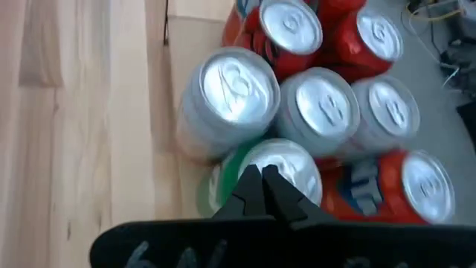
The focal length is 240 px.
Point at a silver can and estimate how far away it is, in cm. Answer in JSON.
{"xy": [389, 126], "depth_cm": 19.3}
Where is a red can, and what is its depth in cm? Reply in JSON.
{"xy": [361, 53], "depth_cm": 21.4}
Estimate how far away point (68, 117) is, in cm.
26.1
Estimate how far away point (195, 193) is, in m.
0.235
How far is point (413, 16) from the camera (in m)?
2.226
